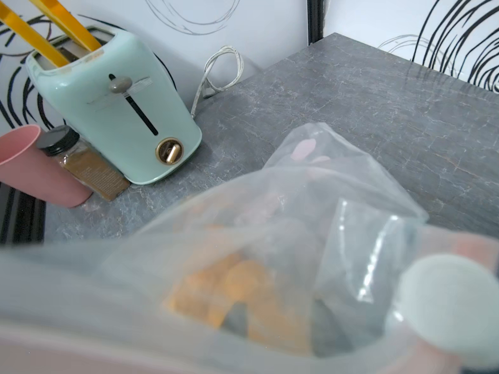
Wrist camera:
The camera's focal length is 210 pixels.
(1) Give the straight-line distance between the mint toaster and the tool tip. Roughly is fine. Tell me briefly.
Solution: 28 cm, roughly.
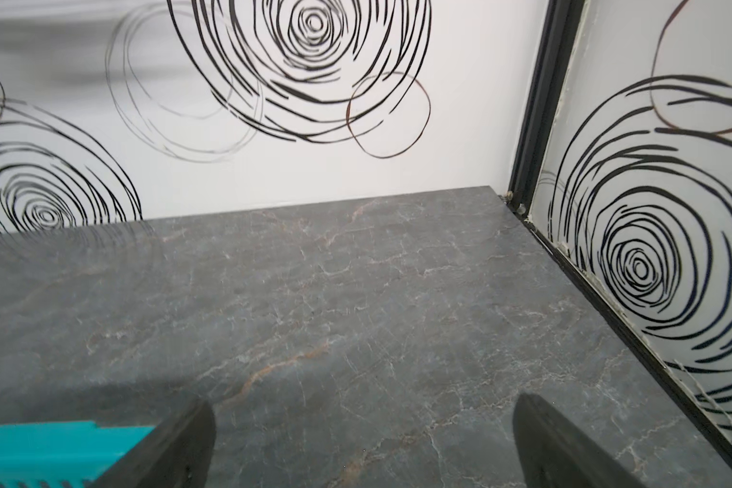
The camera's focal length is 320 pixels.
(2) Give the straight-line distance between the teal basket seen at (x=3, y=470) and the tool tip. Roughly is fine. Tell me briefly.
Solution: 19 cm, roughly.
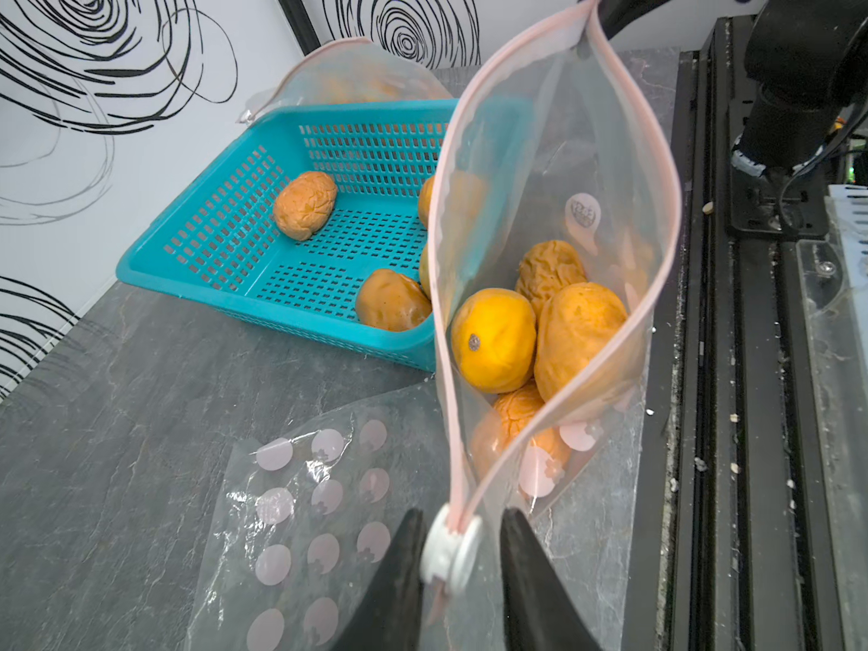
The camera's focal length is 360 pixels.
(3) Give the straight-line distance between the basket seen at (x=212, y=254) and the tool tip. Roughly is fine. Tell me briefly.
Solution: 44 cm, roughly.
